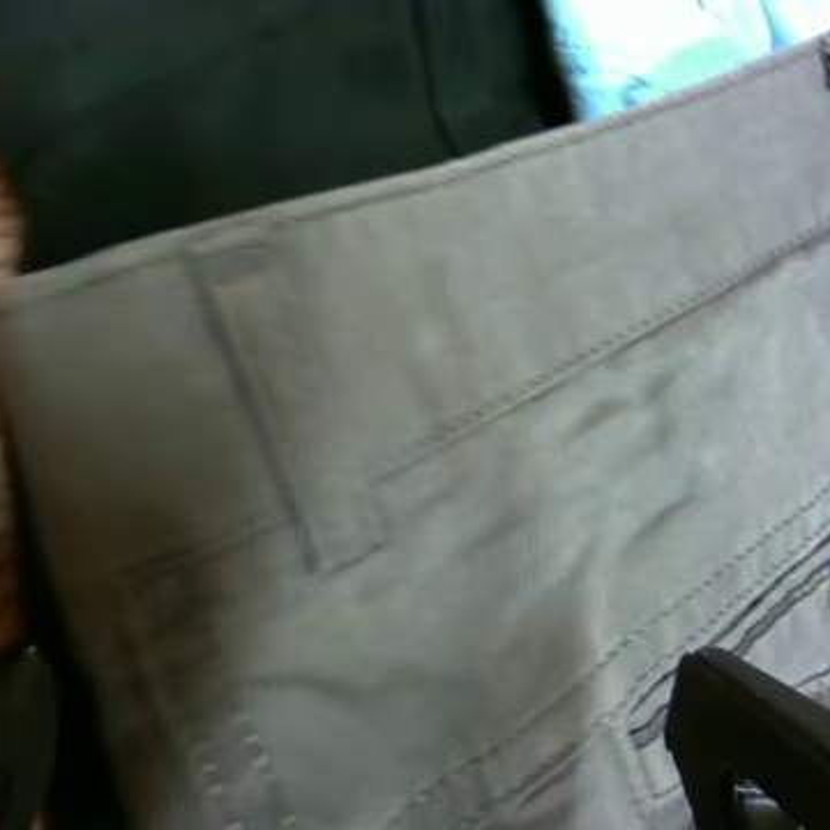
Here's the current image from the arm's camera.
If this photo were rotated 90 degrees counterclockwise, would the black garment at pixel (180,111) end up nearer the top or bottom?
Bottom
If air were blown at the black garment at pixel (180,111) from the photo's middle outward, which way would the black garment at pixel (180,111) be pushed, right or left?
Left
